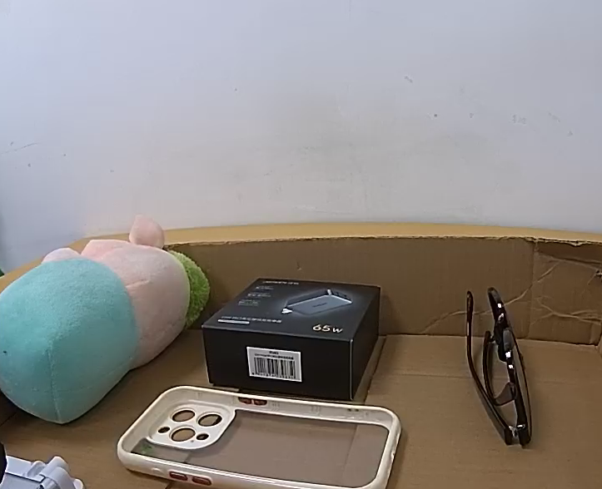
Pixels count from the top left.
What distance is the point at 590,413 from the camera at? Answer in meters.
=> About 0.259 m
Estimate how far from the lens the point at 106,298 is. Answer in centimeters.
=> About 31.4 cm
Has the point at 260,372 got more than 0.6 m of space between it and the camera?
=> No
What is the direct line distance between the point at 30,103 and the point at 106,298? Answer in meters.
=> About 0.986 m
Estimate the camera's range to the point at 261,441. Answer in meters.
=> About 0.269 m
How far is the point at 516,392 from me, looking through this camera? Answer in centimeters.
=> About 25.6 cm
